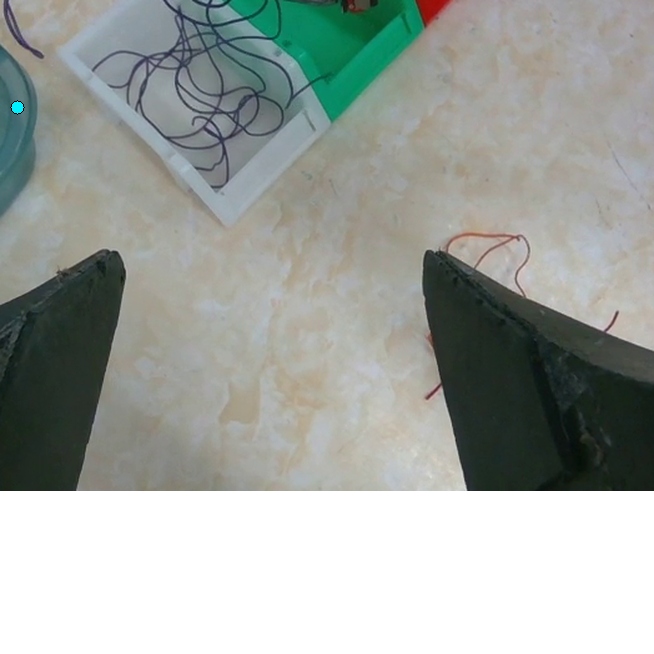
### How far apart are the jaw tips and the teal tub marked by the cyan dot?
approximately 31.5 cm

